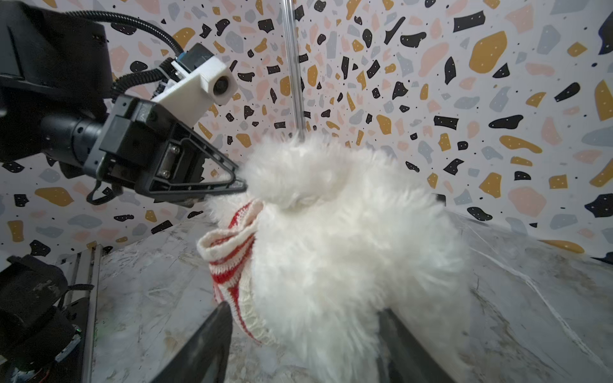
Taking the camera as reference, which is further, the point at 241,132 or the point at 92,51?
the point at 241,132

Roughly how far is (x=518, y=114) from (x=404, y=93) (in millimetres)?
234

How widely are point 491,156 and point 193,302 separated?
0.67 meters

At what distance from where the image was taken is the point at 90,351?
33.8 centimetres

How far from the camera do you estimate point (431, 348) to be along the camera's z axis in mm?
87

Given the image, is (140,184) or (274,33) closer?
(140,184)

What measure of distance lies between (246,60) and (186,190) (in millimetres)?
675

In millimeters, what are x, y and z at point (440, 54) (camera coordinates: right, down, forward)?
(312, -283, 485)

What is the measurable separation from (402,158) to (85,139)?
2.156 feet

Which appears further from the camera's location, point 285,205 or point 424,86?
point 424,86

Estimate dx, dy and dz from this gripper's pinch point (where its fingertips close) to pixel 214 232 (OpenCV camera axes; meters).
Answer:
(-0.056, -0.024, 0.045)

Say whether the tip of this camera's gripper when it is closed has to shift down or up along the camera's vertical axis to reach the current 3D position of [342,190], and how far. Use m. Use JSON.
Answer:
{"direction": "up", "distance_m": 0.049}

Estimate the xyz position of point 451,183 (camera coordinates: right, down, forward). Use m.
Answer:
(0.384, -0.012, 0.552)

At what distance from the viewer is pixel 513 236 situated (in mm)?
447

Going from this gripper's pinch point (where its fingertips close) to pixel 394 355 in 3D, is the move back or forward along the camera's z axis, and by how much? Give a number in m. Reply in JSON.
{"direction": "back", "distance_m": 0.023}

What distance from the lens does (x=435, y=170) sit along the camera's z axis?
1.873 feet

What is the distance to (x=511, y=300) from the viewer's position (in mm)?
332

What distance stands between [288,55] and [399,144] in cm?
50.9

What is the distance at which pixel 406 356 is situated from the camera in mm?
65

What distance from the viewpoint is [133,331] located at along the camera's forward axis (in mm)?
358

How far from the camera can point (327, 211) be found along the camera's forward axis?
4.26 inches

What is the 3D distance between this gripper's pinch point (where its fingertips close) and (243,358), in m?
0.28

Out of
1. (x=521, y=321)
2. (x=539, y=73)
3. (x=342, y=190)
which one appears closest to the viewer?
(x=342, y=190)

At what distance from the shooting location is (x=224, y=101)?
0.23m

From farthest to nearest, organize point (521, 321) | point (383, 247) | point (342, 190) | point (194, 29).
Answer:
point (194, 29)
point (521, 321)
point (342, 190)
point (383, 247)

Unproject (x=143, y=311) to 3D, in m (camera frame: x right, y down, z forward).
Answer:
(-0.286, 0.208, 0.391)

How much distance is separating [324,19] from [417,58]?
32.8cm
